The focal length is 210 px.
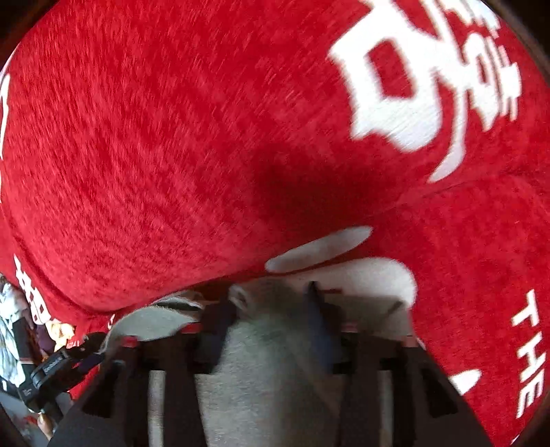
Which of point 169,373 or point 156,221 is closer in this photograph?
point 169,373

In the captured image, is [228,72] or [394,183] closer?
[228,72]

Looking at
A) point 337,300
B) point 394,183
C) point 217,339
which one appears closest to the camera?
point 217,339

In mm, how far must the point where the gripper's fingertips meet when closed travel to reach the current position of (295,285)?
39

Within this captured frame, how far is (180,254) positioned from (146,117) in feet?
0.304

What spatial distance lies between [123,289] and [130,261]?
0.065m

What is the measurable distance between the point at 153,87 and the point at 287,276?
0.160m

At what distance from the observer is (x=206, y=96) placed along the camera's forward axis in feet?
0.225

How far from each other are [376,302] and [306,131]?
11.5 cm

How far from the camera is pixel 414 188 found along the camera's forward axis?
0.111m

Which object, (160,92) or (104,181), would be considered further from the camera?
(104,181)

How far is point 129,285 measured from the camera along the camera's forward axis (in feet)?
0.550

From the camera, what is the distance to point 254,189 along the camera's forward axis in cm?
10.1

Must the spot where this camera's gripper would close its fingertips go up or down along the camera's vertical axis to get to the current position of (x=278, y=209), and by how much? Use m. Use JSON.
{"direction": "up", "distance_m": 0.050}

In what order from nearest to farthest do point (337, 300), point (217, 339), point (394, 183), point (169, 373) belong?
point (169, 373)
point (217, 339)
point (394, 183)
point (337, 300)

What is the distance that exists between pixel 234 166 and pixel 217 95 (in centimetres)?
3.4

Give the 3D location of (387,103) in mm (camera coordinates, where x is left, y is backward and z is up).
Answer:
(-51, -68, 57)

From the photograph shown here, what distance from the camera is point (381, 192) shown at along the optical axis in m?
0.111

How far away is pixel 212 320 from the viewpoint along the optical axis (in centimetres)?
8.7

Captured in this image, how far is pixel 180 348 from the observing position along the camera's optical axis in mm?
68

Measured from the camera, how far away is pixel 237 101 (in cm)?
7.1

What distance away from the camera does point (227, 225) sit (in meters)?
0.119

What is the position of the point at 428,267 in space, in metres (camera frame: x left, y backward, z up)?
(-0.119, -0.124, -0.025)

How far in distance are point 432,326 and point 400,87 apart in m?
0.142

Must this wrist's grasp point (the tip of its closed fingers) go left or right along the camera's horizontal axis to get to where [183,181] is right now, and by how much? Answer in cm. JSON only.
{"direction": "left", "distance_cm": 4.3}

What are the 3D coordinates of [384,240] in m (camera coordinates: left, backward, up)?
(-0.093, -0.154, -0.005)

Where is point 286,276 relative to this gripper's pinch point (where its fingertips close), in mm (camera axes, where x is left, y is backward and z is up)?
(-13, -45, 1)
